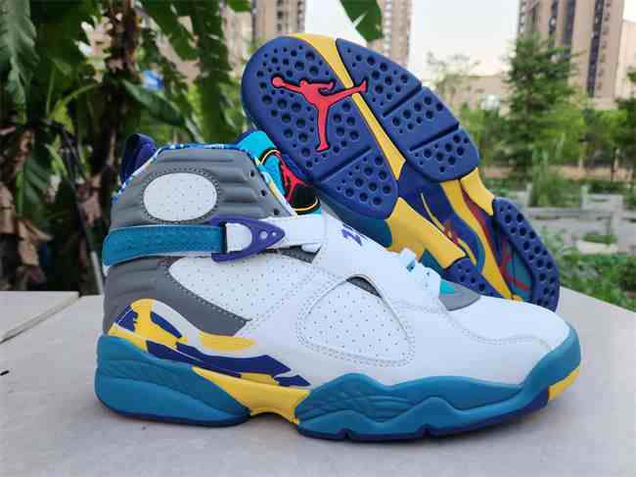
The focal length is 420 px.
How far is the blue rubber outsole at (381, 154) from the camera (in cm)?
38.1
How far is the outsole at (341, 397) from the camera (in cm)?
26.8
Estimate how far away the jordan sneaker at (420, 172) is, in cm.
38.1
